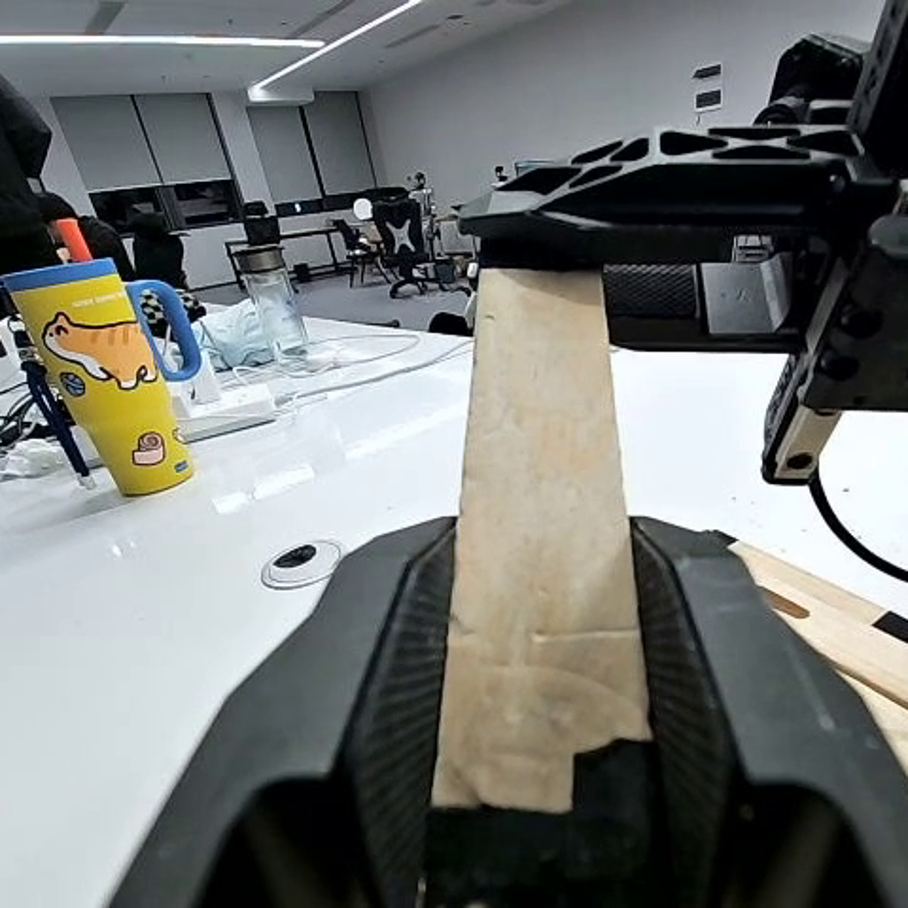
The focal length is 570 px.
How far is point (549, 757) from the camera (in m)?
0.074
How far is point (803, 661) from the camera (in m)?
0.061
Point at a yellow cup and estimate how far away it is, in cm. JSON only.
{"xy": [84, 320], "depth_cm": 48.6}
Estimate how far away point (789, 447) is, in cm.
15.3
